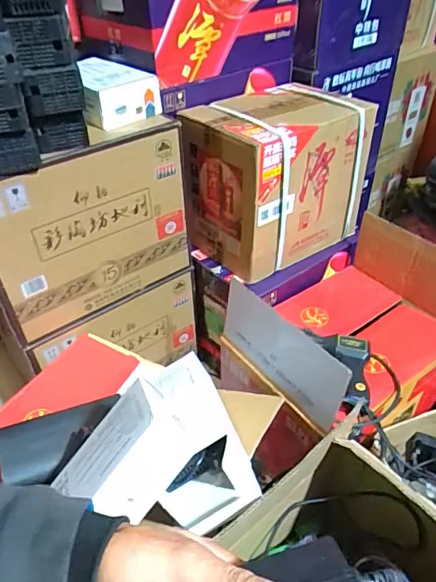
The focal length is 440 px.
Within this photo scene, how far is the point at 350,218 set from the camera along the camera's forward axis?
0.980m

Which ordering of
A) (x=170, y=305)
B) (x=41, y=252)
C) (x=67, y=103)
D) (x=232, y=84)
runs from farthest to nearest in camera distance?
(x=170, y=305) → (x=232, y=84) → (x=41, y=252) → (x=67, y=103)

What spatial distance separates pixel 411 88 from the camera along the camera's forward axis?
130.1 centimetres

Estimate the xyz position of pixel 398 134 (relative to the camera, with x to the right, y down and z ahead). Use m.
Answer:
(0.561, -0.486, 1.392)

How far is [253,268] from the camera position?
2.911 feet

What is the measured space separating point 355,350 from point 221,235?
341 mm

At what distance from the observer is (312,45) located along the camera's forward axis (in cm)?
94.9

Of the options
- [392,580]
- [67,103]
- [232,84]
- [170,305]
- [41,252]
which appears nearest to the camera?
[392,580]

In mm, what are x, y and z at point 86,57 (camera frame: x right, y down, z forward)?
(-258, -459, 879)

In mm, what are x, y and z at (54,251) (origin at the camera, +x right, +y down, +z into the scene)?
(-277, -67, 752)

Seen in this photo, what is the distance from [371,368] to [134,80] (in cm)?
64.7

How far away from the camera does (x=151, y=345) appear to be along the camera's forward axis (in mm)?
1004

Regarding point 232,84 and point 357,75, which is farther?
point 357,75

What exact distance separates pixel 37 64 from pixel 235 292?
0.467m

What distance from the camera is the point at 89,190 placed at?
0.738m

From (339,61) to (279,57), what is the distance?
5.86 inches

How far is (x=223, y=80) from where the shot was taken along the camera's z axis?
0.882 meters

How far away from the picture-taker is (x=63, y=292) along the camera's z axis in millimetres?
804

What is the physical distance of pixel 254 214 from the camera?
31.53 inches

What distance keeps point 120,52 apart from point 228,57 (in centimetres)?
20.5

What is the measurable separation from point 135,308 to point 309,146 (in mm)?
468

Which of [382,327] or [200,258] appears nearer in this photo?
[382,327]
